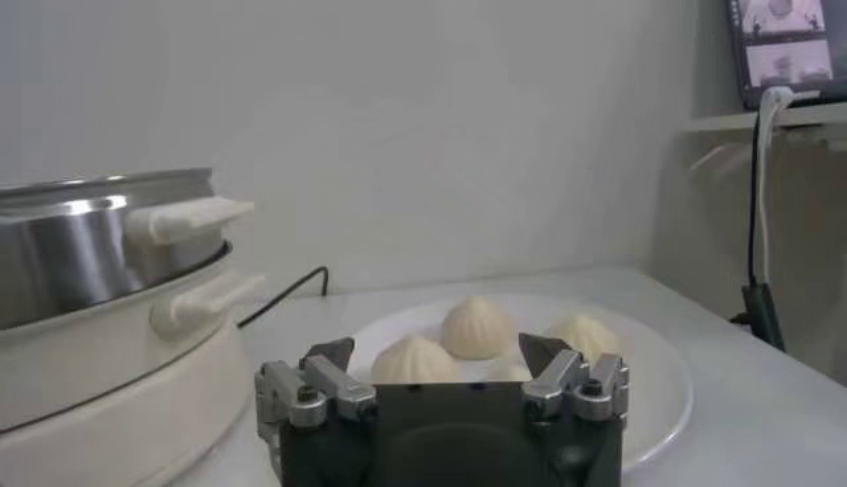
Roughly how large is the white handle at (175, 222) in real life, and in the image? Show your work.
Real size ≈ 8.3 cm
Edge pixels: (127, 230), (251, 210)
Apparent size = √((251 − 127)² + (230 − 210)²) = 126 px
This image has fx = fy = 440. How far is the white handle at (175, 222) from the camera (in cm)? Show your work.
Distance = focal length × real size / apparent size = 440 × 8.3 / 126 = 29.0 cm
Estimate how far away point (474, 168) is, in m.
0.680
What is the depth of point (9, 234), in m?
0.237
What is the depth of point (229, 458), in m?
0.338
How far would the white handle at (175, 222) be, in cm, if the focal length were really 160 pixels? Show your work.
Distance = focal length × real size / apparent size = 160 × 8.3 / 126 = 10.5 cm
